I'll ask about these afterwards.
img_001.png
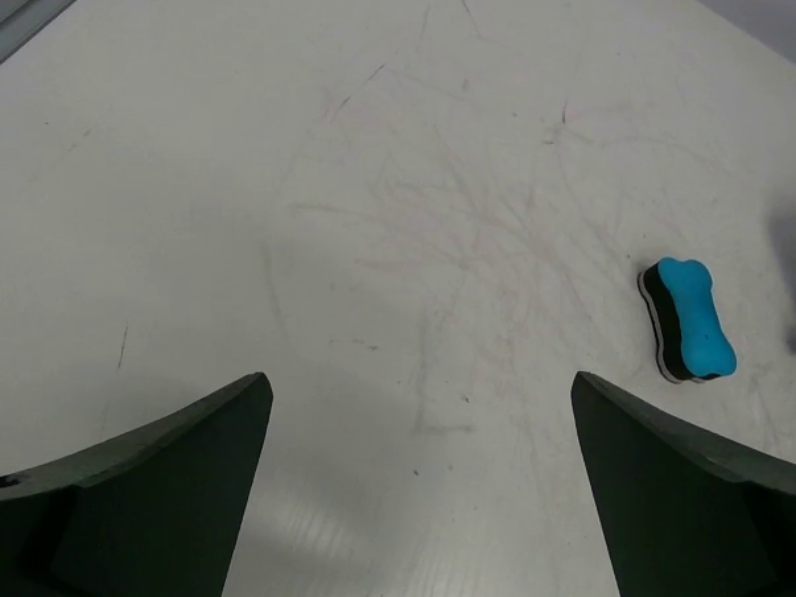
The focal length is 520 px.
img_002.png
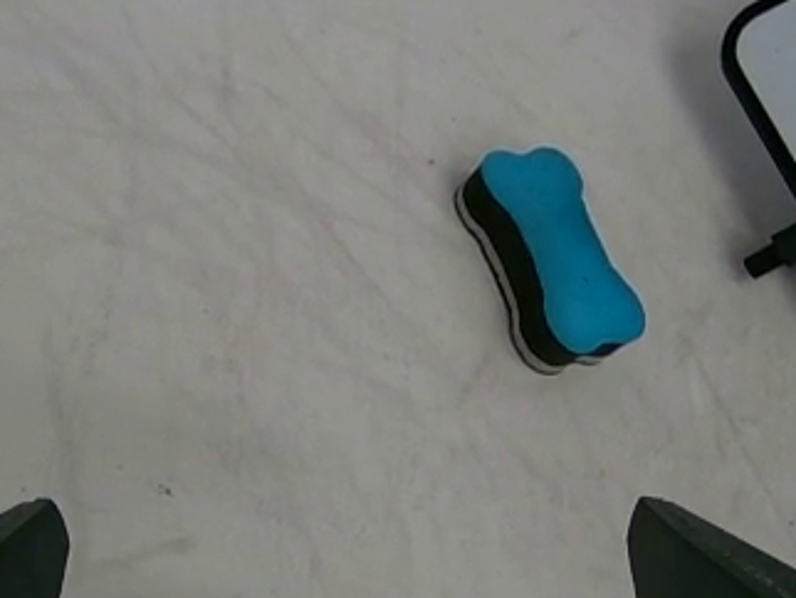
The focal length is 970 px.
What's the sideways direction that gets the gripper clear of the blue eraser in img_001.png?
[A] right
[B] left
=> B
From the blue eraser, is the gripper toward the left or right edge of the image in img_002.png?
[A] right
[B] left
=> B
